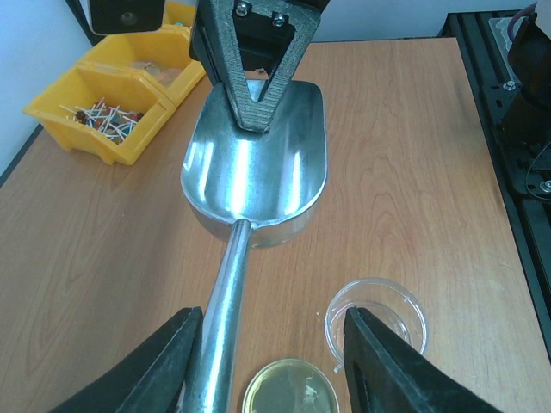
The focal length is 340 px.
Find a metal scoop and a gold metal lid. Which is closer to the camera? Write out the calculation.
Metal scoop: at (253, 185), depth ≈ 16.5 cm
Gold metal lid: at (289, 386), depth ≈ 31.1 cm
Compare the depths: 16.5 < 31.1
Closer: metal scoop
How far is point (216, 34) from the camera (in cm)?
17.3
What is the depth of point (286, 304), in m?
0.357
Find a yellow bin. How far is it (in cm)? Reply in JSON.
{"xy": [83, 85], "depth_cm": 54.4}
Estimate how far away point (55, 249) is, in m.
0.436
